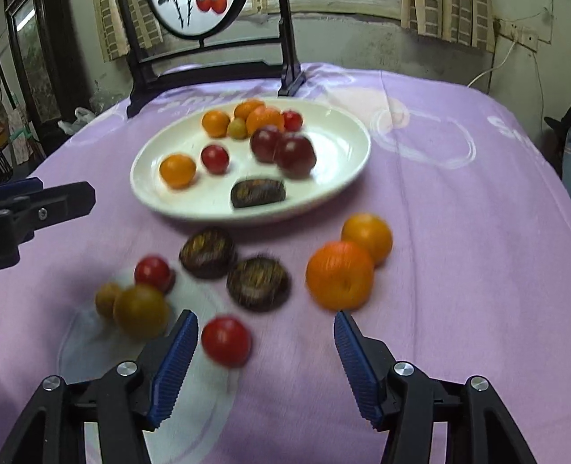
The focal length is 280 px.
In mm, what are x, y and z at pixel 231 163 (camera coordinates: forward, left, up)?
(294, 59, 76)

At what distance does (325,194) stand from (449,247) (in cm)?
11.2

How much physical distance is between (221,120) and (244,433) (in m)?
0.332

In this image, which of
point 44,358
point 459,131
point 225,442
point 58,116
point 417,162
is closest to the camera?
point 225,442

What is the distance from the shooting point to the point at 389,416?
6.0cm

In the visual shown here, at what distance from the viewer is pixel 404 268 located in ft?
0.630

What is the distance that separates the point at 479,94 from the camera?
1.393ft

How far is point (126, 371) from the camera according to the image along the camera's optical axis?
0.065m

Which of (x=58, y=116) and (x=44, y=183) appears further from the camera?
(x=58, y=116)

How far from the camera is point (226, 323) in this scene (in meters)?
0.149

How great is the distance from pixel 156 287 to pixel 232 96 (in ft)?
1.300

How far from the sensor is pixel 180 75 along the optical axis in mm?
488

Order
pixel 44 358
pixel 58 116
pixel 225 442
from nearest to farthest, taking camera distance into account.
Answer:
pixel 225 442 < pixel 44 358 < pixel 58 116

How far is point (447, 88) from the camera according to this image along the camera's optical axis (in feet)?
1.411

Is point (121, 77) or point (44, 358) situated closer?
point (44, 358)

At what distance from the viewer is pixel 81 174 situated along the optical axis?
0.336 meters

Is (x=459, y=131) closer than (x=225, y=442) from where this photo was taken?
No

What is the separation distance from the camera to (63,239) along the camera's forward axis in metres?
0.244

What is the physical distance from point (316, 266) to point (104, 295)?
154 mm

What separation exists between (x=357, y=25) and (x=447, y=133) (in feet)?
2.596

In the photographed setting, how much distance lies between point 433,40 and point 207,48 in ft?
2.769

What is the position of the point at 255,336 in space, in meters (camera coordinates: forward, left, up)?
(0.167, 0.018, -0.066)

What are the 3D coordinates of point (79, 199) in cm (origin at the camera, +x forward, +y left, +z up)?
(11.4, 10.7, 1.8)
